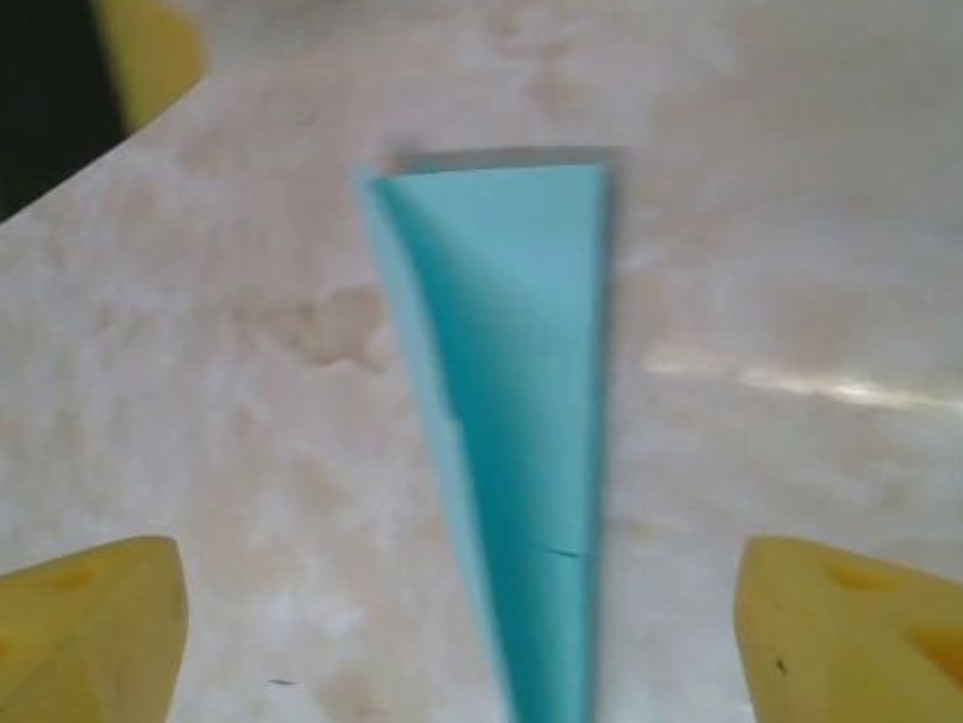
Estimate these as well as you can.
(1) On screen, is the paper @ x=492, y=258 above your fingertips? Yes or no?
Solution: Yes.
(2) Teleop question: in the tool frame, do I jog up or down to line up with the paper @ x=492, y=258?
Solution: Down.
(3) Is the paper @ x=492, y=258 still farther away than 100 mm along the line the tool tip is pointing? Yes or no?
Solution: Yes.
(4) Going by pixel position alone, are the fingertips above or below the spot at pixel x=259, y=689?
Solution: Above.
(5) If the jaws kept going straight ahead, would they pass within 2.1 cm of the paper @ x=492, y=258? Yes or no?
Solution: No.
